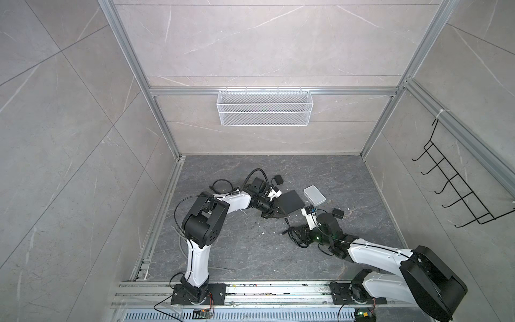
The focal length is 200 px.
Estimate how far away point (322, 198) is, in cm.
100.8
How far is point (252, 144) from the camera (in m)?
1.209
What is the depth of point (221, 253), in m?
0.856
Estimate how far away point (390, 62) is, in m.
0.860
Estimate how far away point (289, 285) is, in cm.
78.2
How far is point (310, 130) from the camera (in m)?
1.140
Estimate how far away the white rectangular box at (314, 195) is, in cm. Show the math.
Physical size ≈ 11.0 cm
Endpoints: (307, 187), (321, 203)
Size in the image = √((321 - 307)² + (203 - 187)²) = 21 px
Depth = focal length × physical size / size in the image = 200 × 11.0 / 21 = 104.8 cm
